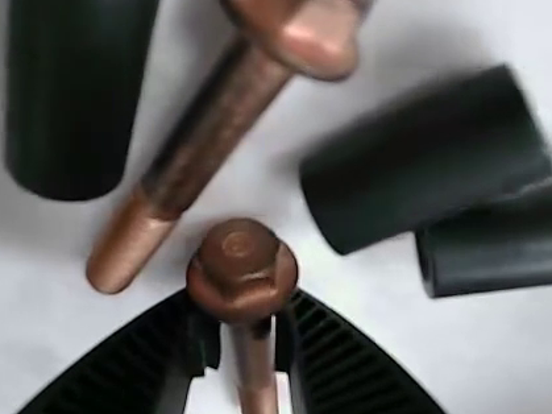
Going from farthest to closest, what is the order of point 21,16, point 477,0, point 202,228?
point 202,228, point 477,0, point 21,16

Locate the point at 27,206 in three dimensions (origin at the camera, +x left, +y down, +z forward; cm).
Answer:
(5.1, 0.0, 12.0)

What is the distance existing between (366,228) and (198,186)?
0.029 m

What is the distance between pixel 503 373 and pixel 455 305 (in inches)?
1.21

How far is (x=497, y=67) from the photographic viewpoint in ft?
0.298

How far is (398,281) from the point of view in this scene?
133 millimetres

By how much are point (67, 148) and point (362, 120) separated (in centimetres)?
5.2

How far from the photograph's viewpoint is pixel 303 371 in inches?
4.18

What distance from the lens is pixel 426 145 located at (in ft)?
0.287

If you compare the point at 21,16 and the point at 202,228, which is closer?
the point at 21,16

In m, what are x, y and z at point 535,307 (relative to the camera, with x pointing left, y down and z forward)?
(-0.059, 0.023, 0.138)

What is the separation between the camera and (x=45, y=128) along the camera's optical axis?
80 mm

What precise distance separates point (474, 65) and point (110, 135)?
6.0 cm

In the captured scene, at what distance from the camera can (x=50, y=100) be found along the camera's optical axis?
78mm

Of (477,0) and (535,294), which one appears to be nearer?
(477,0)

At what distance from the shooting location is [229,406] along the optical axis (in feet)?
0.544

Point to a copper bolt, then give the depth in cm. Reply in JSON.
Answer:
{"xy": [241, 273], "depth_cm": 11.0}

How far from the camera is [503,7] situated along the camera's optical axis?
94mm
